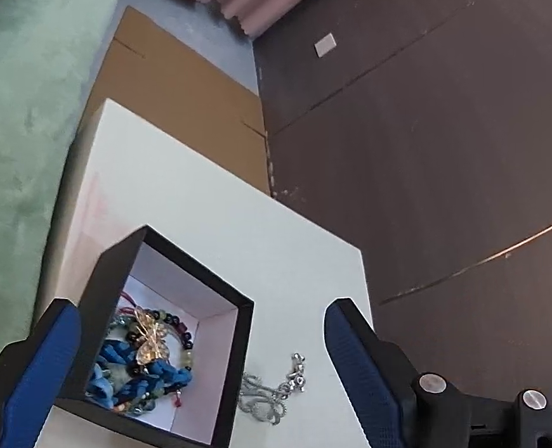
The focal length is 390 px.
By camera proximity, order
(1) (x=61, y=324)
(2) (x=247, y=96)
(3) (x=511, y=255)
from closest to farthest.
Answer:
1. (1) (x=61, y=324)
2. (3) (x=511, y=255)
3. (2) (x=247, y=96)

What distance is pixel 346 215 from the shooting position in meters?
1.076

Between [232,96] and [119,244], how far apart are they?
127.2 centimetres

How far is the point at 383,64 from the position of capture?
45.79 inches

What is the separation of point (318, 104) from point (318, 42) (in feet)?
1.029

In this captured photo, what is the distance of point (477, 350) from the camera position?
28.05 inches

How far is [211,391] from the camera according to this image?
0.800 ft

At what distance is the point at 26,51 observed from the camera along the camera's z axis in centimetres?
26.0

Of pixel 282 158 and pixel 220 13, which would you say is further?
pixel 220 13

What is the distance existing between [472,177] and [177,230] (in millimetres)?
782

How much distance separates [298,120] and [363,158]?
0.353m

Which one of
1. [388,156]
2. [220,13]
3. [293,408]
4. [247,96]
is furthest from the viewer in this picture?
[220,13]

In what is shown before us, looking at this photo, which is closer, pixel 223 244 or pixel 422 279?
pixel 223 244

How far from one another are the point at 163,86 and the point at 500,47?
1014 millimetres

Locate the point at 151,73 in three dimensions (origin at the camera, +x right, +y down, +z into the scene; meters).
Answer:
(-0.369, -0.461, 1.082)

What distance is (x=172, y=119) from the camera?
1075 millimetres

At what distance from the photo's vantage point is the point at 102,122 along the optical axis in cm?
30.0

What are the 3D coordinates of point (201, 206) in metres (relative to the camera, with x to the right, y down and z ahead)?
(-0.070, -0.016, 0.363)

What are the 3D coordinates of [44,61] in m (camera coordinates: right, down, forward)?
(-0.195, -0.142, 0.273)

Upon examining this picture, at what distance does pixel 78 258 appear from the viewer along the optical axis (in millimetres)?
239

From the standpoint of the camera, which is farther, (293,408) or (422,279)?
(422,279)

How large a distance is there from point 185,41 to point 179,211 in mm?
1206

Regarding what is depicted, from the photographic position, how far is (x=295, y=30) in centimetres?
157.3
